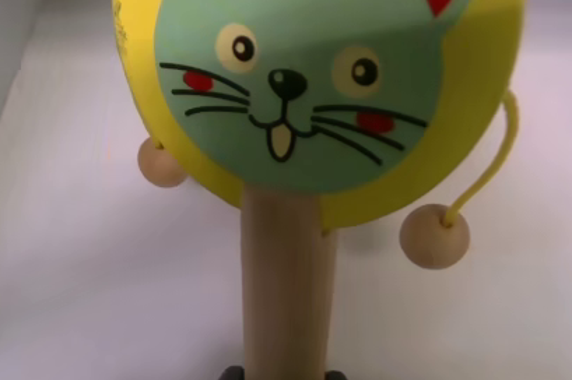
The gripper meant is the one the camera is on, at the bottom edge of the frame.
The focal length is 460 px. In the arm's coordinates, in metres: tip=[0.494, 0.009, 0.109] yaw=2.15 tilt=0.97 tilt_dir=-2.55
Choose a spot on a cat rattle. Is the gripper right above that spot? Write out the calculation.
Cat rattle: pixel (319, 85)
Spot straight below the gripper: (288, 376)
Error right in the picture ≈ 0.004 m
Error up in the picture ≈ 0.027 m
Picture right, in the arm's axes = (cos(yaw), sin(yaw)) = (cos(2.15), sin(2.15)) = (-0.547, 0.837)
Picture up, in the arm's axes = (-sin(yaw), cos(yaw)) = (-0.837, -0.547)
Move = error right × picture right + error up × picture up = 0.004 × (-0.547, 0.837) + 0.027 × (-0.837, -0.547) = (-0.025, -0.011) m
New position = tip + move = (0.494, 0.009) + (-0.025, -0.011) = (0.469, -0.002) m
Length of the move = √((-0.025)² + (-0.011)²) = 0.027 m
Lined up (within 0.02 m)? 0.027 ≥ 0.02, so no
